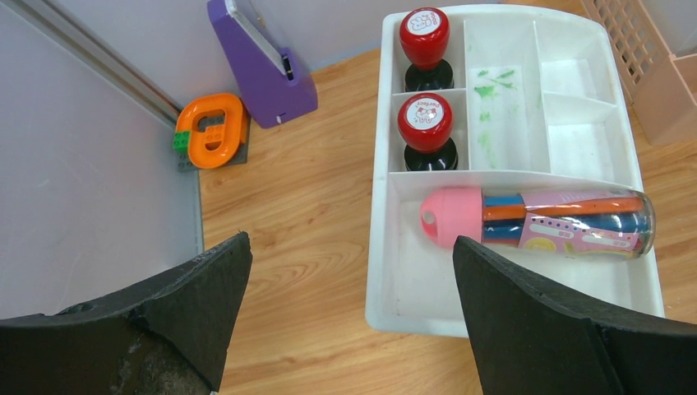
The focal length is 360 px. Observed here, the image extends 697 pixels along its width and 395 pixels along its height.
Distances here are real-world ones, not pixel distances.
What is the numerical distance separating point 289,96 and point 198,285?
0.498m

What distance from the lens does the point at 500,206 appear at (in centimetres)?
22.6

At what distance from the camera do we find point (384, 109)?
9.97 inches

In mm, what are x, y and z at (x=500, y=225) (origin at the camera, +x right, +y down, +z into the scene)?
(92, 16, 225)

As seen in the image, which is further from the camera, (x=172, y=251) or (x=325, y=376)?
(x=172, y=251)

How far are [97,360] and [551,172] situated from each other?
0.262m

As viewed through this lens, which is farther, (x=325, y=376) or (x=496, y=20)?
(x=325, y=376)

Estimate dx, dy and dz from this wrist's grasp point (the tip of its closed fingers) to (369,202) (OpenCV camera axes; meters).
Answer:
(0.023, -0.016, 0.363)

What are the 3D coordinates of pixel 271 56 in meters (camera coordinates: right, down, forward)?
(-0.118, -0.206, 0.504)

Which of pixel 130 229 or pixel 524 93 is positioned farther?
pixel 130 229

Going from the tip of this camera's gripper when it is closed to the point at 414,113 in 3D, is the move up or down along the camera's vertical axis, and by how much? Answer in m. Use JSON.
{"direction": "up", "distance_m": 0.073}

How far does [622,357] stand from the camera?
57 millimetres

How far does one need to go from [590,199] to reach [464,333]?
110 millimetres

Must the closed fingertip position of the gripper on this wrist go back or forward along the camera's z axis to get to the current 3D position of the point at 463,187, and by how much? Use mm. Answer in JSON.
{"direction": "forward", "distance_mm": 92}

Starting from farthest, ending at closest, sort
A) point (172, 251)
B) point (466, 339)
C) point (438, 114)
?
1. point (172, 251)
2. point (466, 339)
3. point (438, 114)

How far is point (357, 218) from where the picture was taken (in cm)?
50.9

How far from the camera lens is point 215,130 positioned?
59.0cm

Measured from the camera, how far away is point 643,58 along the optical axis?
43.2 centimetres

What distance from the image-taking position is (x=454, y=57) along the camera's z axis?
0.917 feet

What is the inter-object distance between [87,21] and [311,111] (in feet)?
1.052

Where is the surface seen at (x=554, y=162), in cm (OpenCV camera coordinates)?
(15.1, -2.9, 26.6)

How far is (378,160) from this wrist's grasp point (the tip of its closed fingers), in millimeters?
108

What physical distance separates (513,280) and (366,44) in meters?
0.580

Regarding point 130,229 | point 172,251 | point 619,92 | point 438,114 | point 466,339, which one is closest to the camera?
point 438,114

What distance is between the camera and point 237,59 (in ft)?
1.582

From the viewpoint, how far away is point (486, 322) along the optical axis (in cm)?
11.3

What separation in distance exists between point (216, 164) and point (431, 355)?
0.425m
